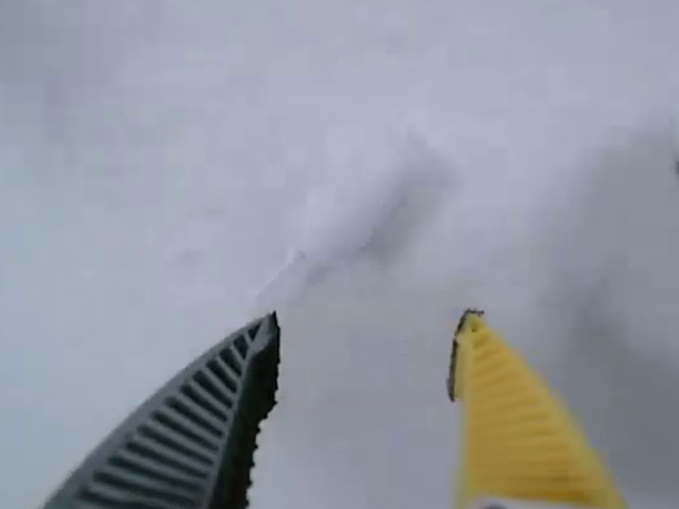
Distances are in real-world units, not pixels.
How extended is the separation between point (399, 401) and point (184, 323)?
0.094 metres

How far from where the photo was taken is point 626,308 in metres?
0.168

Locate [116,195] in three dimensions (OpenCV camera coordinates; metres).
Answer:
(-0.084, -0.022, 0.214)

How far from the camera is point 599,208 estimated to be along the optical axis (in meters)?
0.156

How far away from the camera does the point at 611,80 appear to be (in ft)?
0.456

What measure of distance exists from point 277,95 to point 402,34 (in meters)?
0.042

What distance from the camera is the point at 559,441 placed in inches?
3.62

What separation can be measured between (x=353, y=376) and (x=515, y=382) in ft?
0.388

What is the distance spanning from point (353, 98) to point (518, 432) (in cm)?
10.4

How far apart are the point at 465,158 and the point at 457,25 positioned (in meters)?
0.035

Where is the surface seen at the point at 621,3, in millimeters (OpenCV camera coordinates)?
(64, -57, 131)

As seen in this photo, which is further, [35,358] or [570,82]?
[35,358]

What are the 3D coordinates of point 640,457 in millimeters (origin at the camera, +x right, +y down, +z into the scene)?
(100, 68, 193)

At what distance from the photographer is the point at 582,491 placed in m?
0.083

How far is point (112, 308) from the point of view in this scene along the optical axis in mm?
247

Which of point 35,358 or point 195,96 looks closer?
point 195,96

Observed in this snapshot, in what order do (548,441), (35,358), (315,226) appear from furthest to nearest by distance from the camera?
(35,358) > (315,226) > (548,441)

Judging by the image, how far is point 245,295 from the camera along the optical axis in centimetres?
21.6

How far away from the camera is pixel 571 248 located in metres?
0.164

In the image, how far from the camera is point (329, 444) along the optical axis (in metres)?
0.245

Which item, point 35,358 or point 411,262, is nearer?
point 411,262

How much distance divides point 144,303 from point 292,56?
5.04 inches

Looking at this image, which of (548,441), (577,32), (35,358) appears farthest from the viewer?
(35,358)
